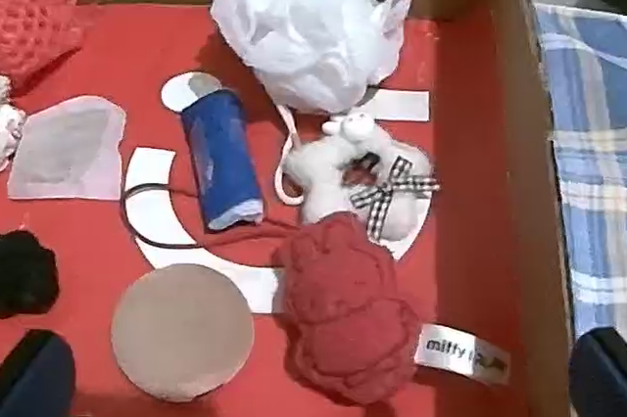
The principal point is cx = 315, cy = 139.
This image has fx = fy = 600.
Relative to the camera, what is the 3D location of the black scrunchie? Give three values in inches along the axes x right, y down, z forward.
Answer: [-4.6, 1.6, 8.1]
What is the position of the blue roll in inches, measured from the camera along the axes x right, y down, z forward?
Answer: [-1.6, 0.0, 10.0]
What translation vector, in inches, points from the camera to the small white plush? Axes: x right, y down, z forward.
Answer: [0.7, 0.1, 10.0]
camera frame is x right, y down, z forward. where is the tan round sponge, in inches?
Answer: [-2.0, 2.4, 8.2]
